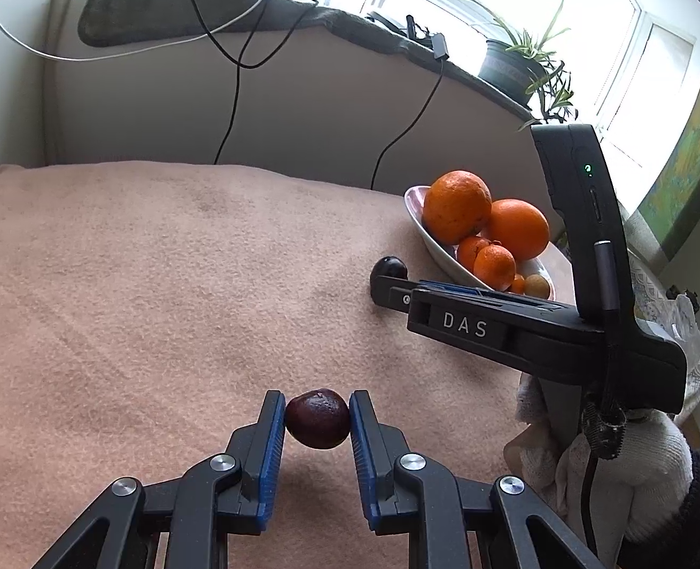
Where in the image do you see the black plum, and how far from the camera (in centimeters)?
[389,270], 21.8 centimeters

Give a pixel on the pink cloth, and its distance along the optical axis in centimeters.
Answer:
(137, 291), 15.3 centimeters

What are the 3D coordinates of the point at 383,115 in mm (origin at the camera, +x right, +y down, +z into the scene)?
(53, -249, 437)

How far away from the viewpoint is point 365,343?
0.19 m

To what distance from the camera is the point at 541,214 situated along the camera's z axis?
0.30 meters

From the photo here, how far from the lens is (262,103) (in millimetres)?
368

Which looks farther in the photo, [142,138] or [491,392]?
[142,138]

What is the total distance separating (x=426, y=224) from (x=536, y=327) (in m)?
0.21

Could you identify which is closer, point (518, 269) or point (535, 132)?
point (535, 132)

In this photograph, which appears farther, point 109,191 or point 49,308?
point 109,191

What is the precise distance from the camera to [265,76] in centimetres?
34.5

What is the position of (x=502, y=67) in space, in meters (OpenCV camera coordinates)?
(0.316, -0.443, 0.508)

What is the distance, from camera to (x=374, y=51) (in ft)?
1.20

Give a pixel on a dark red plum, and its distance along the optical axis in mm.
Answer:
(317, 419), 105 mm

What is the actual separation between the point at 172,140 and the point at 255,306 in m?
0.32

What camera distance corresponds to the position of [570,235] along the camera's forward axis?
103 millimetres

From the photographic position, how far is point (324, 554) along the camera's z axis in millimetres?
95

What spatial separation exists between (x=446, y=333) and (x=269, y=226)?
6.20 inches

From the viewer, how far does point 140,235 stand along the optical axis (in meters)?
0.18

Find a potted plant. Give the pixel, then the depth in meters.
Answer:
(511, 67), 0.494 meters

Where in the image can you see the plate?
(417, 211)

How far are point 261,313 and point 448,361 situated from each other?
0.12 metres
